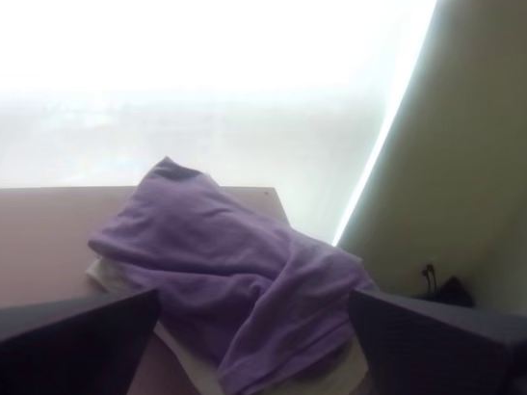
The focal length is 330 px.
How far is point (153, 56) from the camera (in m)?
0.56
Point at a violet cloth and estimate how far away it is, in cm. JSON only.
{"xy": [254, 281], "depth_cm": 28.4}
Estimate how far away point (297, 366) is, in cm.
24.7
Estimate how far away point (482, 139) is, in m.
0.86
